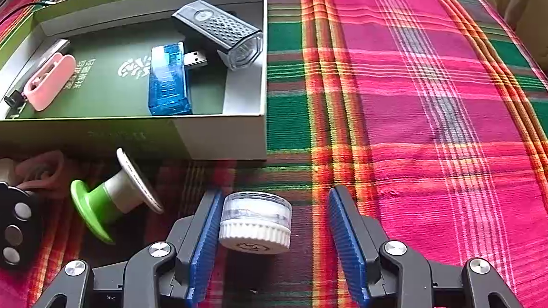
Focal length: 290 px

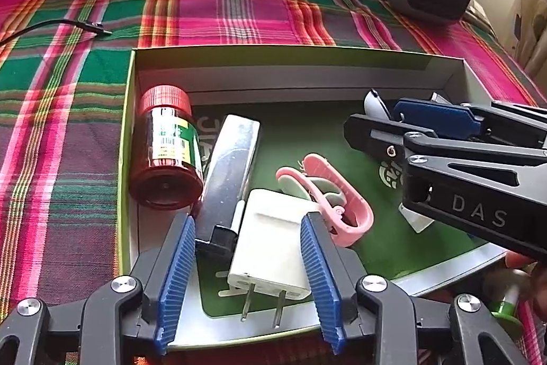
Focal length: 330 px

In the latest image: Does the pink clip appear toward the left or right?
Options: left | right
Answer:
right
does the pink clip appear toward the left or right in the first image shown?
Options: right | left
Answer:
left
